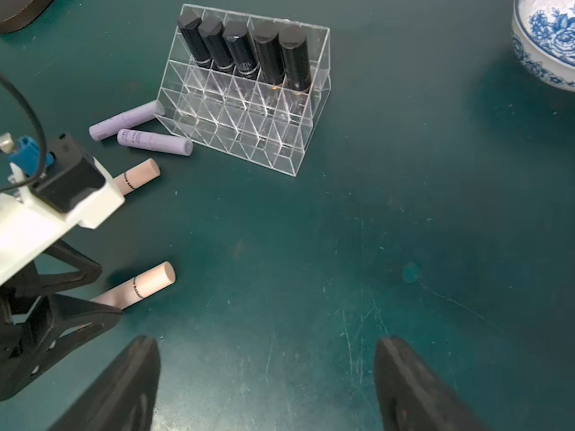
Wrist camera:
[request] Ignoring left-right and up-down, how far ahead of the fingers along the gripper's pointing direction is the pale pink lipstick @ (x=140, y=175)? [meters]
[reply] 0.218 m
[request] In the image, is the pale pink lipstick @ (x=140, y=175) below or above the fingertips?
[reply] above
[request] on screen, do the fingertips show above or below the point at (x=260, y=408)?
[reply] above
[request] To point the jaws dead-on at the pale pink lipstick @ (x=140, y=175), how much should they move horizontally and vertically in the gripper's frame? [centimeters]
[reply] 12.1 cm left; 5.1 cm down
